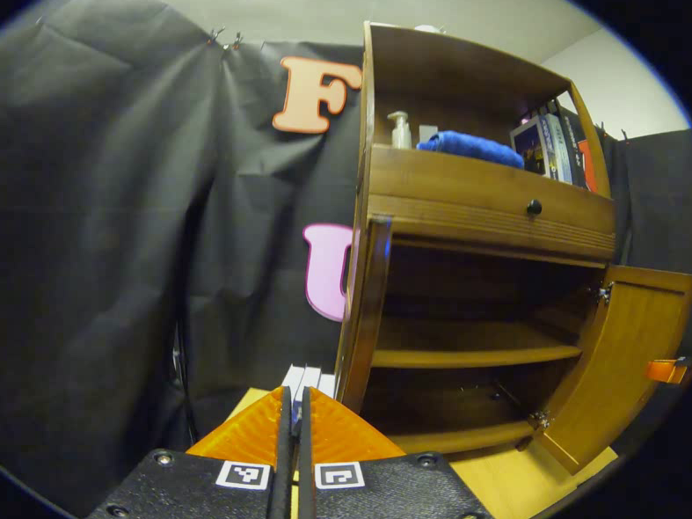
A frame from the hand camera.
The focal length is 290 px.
which is nearer, the point at x=219, y=383 or the blue towel located at x=469, y=145
Reply in plain English.
Answer: The blue towel located at x=469, y=145, I think.
which is nearer, the pump bottle located at x=399, y=128 or the knob located at x=533, y=207
Reply in plain English.
Answer: The knob, I think.
which is nearer, the point at x=96, y=227 or the point at x=289, y=98
Reply in plain English.
Answer: The point at x=96, y=227, I think.
which is nearer, the point at x=410, y=399 or the point at x=323, y=384
Reply in plain English.
Answer: The point at x=323, y=384, I think.
what's the real distance the knob located at x=533, y=207 to the pump bottle located at x=399, y=128
Round it. Reply in plain English.
Answer: approx 39 centimeters
How far into the scene is the point at x=247, y=338, counting from the camera? Round it. Reply in plain English.
Answer: Roughly 74 centimeters.
Any idea how far the blue towel located at x=469, y=145 is from the point at x=289, y=98? Round it. Reply in plain English.
Answer: Best guess: 59 centimeters.
The point at x=246, y=365 closer than 110 centimeters to the lens?
Answer: Yes.
